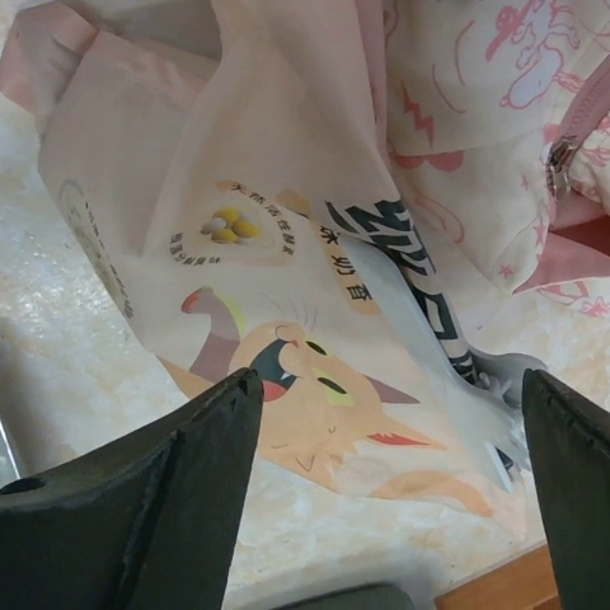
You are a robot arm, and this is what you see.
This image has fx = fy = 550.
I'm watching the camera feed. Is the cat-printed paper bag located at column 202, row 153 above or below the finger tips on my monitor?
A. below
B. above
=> B
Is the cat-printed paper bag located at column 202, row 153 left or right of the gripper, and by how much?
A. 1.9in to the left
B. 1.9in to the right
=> A
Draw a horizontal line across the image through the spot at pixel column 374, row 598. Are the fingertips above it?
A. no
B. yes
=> B
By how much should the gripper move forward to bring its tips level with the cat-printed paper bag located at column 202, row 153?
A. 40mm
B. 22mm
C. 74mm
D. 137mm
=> A
